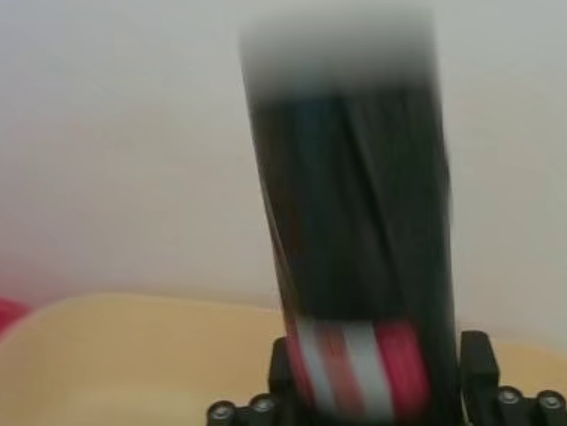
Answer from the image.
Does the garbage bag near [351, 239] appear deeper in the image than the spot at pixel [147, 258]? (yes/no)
no
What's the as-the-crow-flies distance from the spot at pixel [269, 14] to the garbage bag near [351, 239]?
Best guess: 264 mm.
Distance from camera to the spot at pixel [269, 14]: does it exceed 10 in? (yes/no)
yes
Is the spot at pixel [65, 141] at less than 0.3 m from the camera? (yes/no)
no
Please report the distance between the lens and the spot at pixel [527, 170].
Around 359 mm.
